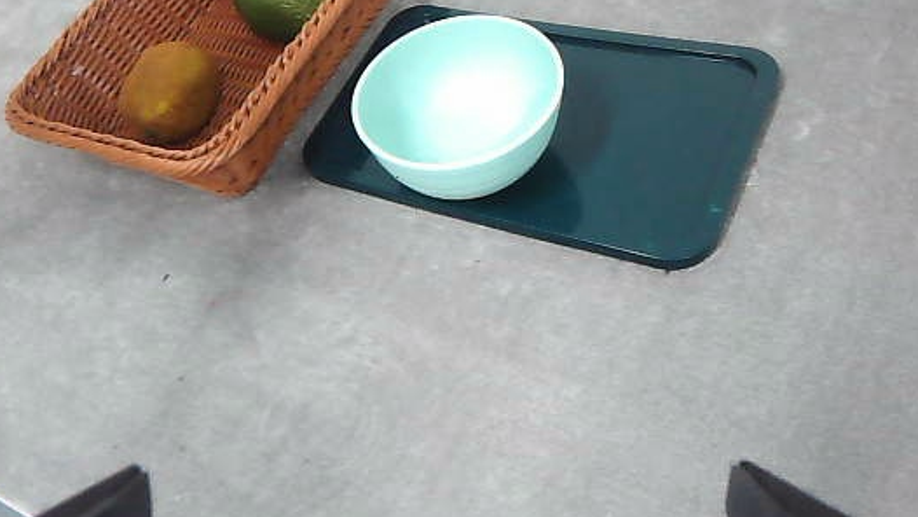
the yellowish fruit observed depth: 50 cm
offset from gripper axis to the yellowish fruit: 17 cm to the left; 1 cm up
